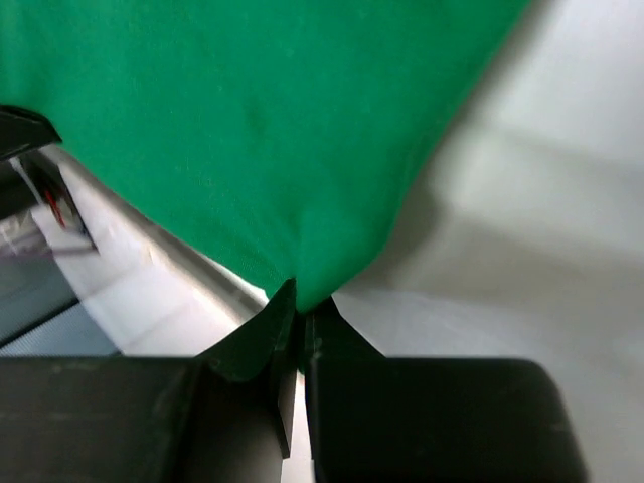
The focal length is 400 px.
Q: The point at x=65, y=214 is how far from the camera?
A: ~43.2 centimetres
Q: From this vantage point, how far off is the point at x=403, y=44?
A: ~8.4 centimetres
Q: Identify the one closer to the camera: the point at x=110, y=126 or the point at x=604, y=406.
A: The point at x=604, y=406
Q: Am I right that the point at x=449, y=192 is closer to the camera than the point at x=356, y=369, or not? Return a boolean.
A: False
